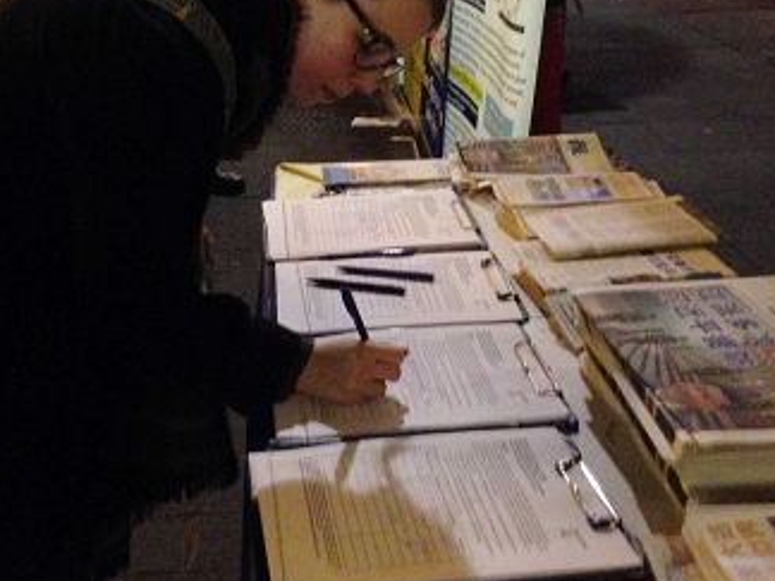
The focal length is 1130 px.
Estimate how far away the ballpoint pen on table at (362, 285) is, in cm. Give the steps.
Endpoints: (307, 281), (405, 291)
True size ≈ 16.4 cm
Apparent size = √((405 - 307)² + (291 - 281)²) = 99 px
Depth = focal length · true size / apparent size = 1130 · 16.4 / 99 = 187.2 cm
